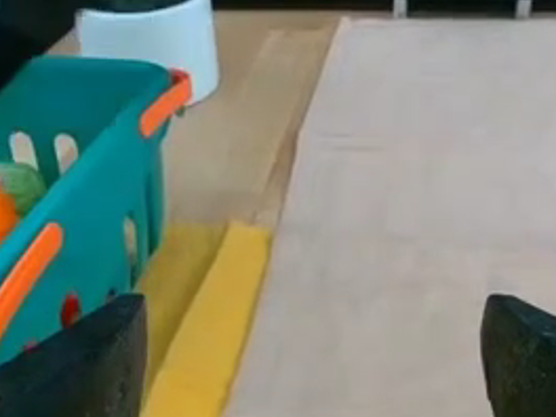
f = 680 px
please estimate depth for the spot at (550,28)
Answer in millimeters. 572
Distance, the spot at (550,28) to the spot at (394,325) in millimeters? 382
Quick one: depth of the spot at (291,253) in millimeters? 343
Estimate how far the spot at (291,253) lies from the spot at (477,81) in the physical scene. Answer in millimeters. 236
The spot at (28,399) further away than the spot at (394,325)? No
